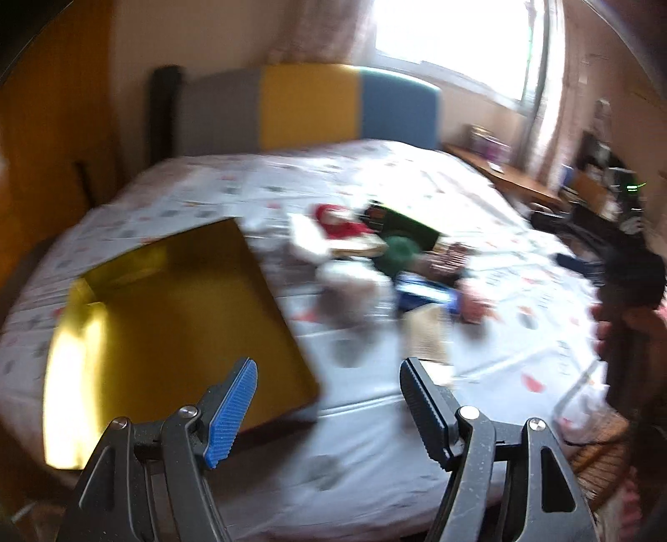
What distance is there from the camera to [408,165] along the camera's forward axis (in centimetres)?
64.6

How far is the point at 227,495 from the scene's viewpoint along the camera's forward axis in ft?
0.466

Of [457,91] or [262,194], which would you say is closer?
[262,194]

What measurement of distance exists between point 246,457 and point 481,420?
0.589ft

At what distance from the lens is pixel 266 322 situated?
26.5cm

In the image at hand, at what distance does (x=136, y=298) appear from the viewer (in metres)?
0.274

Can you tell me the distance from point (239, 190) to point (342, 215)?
0.297m

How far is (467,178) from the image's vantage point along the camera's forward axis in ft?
2.073

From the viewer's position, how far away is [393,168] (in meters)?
0.647

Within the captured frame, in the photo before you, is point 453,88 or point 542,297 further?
point 453,88

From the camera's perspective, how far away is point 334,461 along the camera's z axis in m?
0.170

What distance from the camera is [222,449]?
0.068 m

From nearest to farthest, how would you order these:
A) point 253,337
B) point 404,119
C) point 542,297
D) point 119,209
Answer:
point 253,337 → point 542,297 → point 119,209 → point 404,119

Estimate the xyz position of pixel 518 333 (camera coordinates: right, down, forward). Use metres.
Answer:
(0.267, 0.060, 0.282)

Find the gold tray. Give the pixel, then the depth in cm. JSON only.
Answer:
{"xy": [175, 329], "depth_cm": 24.9}

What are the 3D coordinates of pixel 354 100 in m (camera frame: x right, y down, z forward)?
(0.103, -0.739, 0.790)

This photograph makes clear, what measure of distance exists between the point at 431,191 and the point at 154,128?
1.131 m

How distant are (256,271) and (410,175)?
543mm
